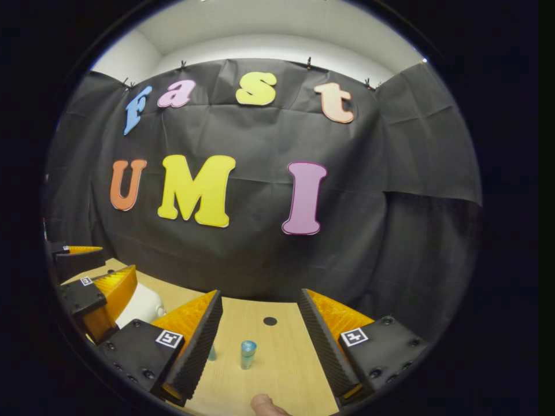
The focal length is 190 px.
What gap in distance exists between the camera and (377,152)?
2.647 feet

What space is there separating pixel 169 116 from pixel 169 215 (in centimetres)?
55.2

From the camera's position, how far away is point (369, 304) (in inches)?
30.91

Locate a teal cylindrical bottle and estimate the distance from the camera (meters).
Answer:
[248, 353], 0.292 meters

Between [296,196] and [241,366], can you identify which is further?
[296,196]

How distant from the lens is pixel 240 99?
2.360ft

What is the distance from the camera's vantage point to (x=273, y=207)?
27.85 inches

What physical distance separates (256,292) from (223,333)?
0.905 ft

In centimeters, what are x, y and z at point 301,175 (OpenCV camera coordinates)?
(9.4, -14.1, 71.8)

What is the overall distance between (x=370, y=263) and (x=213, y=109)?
1.088 meters

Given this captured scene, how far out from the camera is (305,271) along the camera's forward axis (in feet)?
2.494

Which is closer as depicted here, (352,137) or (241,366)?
(241,366)

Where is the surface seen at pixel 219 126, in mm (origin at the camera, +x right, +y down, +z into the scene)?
(-233, -404, 720)

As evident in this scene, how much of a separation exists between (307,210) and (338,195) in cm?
15.6

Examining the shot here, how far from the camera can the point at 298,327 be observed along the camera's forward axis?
60.5 centimetres

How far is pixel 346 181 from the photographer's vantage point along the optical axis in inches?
30.28

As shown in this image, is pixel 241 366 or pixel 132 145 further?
pixel 132 145

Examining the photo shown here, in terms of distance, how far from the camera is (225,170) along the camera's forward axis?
2.322ft
